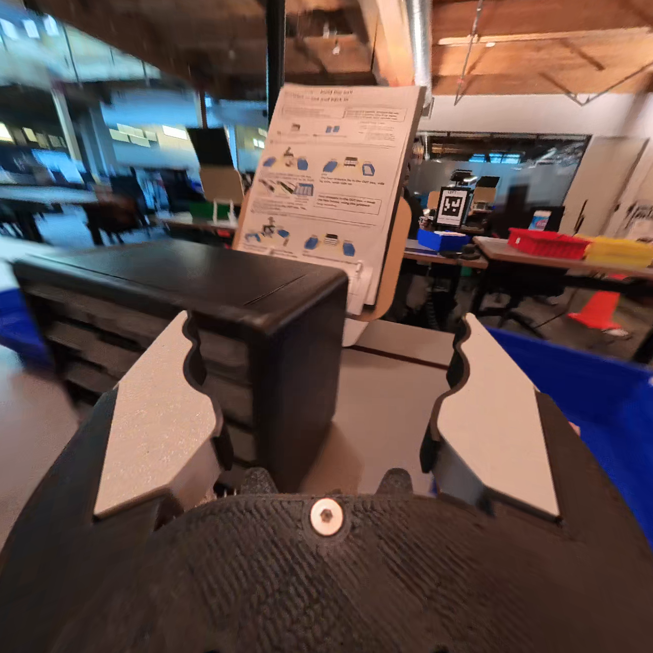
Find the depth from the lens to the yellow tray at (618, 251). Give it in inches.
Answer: ~55.4 inches
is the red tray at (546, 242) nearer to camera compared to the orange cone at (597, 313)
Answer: Yes
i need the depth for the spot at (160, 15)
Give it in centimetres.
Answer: ~434.1 centimetres
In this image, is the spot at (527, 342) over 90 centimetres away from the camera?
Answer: No
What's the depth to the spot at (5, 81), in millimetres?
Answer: ~3899 millimetres
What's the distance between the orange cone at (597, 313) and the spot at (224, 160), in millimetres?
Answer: ~3567 millimetres
